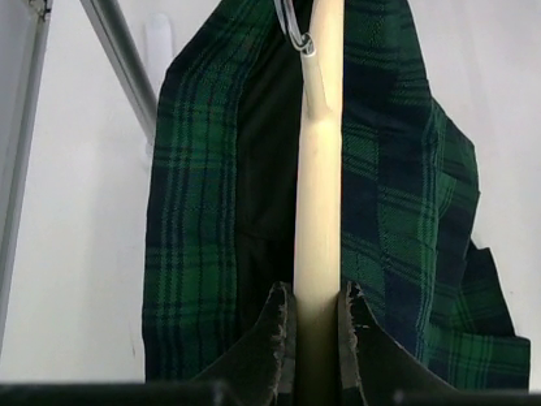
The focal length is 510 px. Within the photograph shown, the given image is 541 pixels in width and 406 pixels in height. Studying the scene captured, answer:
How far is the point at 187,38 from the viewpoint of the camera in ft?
2.087

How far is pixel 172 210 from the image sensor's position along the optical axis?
0.569ft

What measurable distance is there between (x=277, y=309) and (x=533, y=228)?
0.464 metres

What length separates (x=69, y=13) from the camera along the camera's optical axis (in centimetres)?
67.2

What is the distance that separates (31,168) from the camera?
1.910 ft

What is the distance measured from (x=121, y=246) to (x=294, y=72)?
1.308ft

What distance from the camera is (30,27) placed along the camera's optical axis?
694 millimetres

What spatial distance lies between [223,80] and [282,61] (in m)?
0.022

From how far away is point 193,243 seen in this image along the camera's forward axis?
17.1 cm

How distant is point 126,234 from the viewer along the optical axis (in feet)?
1.761

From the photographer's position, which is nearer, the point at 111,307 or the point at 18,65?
the point at 111,307

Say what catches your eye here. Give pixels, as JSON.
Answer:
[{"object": "skirt", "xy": [414, 216]}]

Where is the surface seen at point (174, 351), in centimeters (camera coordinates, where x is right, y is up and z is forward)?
(-3.0, -4.7, 16.2)

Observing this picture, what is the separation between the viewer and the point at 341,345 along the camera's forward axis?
93 mm

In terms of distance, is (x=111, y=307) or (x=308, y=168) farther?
(x=111, y=307)

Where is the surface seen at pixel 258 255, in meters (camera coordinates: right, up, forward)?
(-0.004, -0.018, 0.171)

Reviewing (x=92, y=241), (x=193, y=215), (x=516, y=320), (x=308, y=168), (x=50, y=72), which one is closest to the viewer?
(x=308, y=168)

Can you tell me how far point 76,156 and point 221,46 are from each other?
0.441 meters
